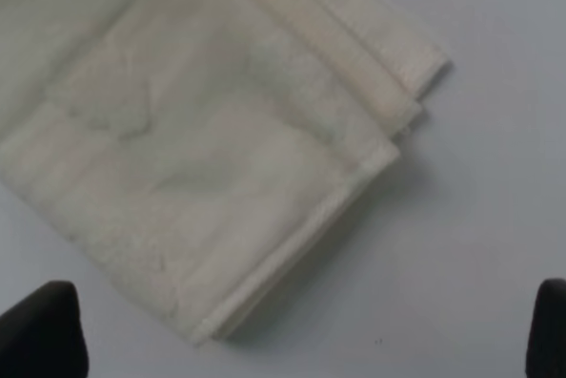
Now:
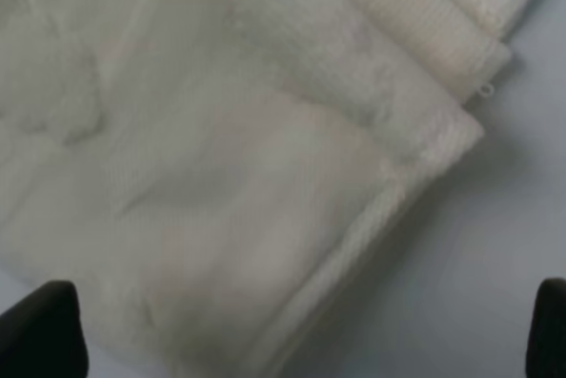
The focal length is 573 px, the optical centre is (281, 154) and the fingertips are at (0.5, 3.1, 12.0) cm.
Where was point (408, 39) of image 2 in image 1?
[358, 92]
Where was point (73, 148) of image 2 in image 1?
[125, 142]
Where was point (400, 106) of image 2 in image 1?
[350, 132]
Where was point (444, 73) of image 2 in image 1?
[379, 115]
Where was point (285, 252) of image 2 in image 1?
[264, 226]
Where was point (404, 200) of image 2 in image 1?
[347, 197]
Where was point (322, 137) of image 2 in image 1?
[298, 149]
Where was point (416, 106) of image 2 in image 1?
[360, 133]
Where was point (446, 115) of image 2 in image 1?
[378, 141]
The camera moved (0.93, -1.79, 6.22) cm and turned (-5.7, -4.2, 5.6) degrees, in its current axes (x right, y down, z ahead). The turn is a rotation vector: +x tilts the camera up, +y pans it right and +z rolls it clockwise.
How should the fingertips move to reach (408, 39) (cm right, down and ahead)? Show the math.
Match in image 1: (358, 92)
Lens distortion: small, but the point shifts too little to triangulate reliably
Estimated depth ≈ 12.4 cm
Right of the camera = (x - centre x) · depth / focal length = (408 - 281) · 12.4 / 573 = 2.7 cm
Down from the camera = (y - centre y) · depth / focal length = (39 - 154) · 12.4 / 573 = -2.5 cm
From the fingertips = (right, down, depth) - fingertips = (2.7, -2.5, 12.4) - (0.5, 3.1, 12.0) = (2.2, -5.6, 0.4) cm
Would the fingertips close on that exact spot? no
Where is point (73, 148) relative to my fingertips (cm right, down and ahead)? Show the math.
Match in image 1: (125, 142)
Lens distortion: small
Without the rotation = (125, 142) rotated by (5.7, 4.2, -5.6) degrees = (165, 99)
Parallax in x = 165 - 73 = 92 px
Pixels from centre = 165 - 281 = -116 px
Depth = (focal length · move right - pixels from centre · move ahead) / parallax = (573 · 0.93 - (-116) · 6.22) / 92 = (532.89 - (-721.52)) / 92 = 1254.41 / 92 = 13.6 cm
Right of the camera = (x - centre x) · depth / focal length = (73 - 281) · 13.6 / 573 = -4.9 cm
Down from the camera = (y - centre y) · depth / focal length = (148 - 154) · 13.6 / 573 = -0.1 cm
From the fingertips = (right, down, depth) - fingertips = (-4.9, -0.1, 13.6) - (0.5, 3.1, 12.0) = (-5.4, -3.2, 1.6) cm
Would the fingertips close on that exact spot? no
